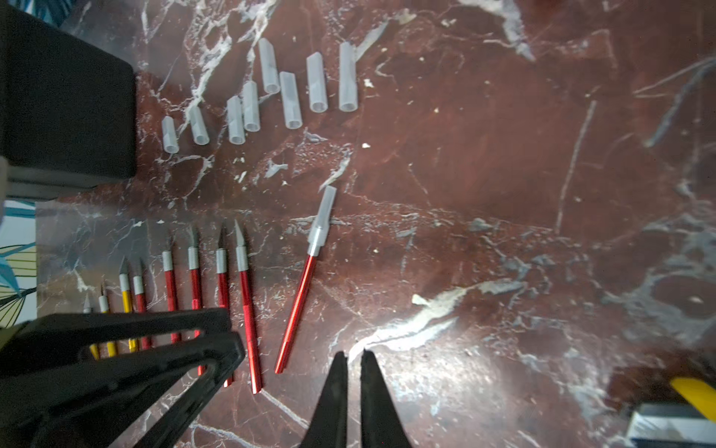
> How far into the scene is the point at (471, 285), counting from the camera?
Options: 21.6 centimetres | 50.0 centimetres | 32.9 centimetres | 14.2 centimetres
14.2 centimetres
> I'm checking: the point at (475, 346) further than 9.5 centimetres from the camera?
Options: No | Yes
Yes
> is the point at (550, 422) further away than 5 centimetres from cam
Options: Yes | No
Yes
> Find the distance between the point at (126, 152) and the camera.
Options: 31.2 centimetres | 16.2 centimetres
31.2 centimetres
